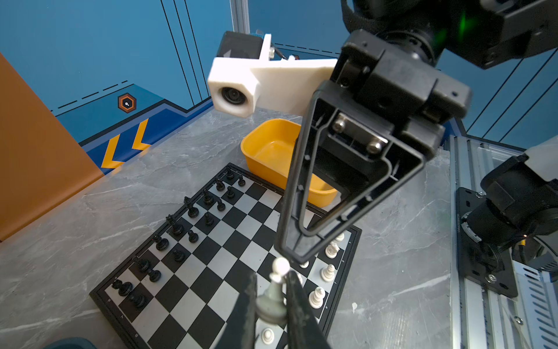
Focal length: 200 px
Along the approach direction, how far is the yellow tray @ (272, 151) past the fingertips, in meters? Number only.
0.430
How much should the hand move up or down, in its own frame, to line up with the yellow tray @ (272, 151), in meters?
down: 0.104
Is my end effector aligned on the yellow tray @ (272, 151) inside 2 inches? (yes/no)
no
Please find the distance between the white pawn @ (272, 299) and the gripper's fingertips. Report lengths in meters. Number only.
0.008
